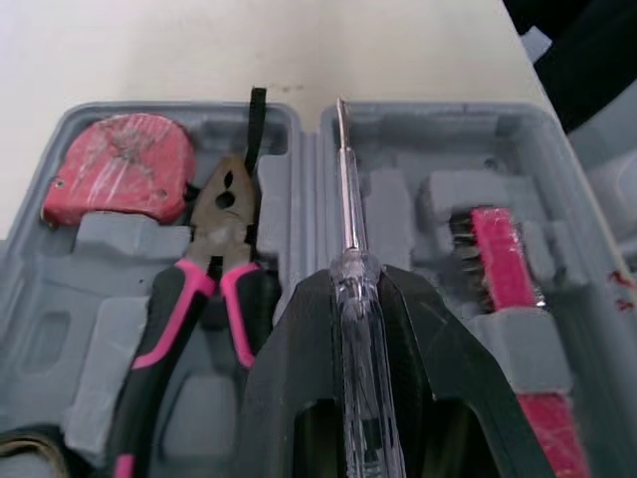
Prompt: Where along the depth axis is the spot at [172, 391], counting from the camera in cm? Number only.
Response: 13.8

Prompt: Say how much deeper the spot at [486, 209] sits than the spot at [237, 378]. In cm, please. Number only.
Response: 2.6

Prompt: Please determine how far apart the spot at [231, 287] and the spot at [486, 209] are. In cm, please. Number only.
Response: 10.9

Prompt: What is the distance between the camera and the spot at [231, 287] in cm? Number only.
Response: 14.6

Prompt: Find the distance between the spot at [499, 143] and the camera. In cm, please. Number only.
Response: 19.4

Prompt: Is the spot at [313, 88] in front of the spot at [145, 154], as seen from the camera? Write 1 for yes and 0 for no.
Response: 0

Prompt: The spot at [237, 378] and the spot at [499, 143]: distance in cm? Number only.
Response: 16.3

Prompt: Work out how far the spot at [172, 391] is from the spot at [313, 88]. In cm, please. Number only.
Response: 17.6

